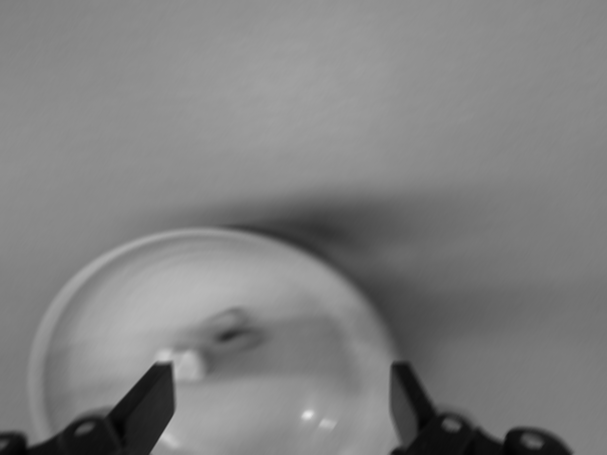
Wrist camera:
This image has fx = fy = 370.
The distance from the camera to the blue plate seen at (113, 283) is 0.191 metres.
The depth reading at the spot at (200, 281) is 0.199 metres.
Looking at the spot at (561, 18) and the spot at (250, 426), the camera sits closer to the spot at (561, 18).
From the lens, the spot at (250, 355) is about 0.207 metres away.
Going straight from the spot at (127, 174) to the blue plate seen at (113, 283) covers 0.058 metres.
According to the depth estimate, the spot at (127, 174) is 0.195 metres from the camera.
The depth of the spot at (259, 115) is 0.188 metres.
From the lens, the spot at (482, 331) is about 0.207 metres away.
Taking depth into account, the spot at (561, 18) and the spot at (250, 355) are 0.233 metres apart.
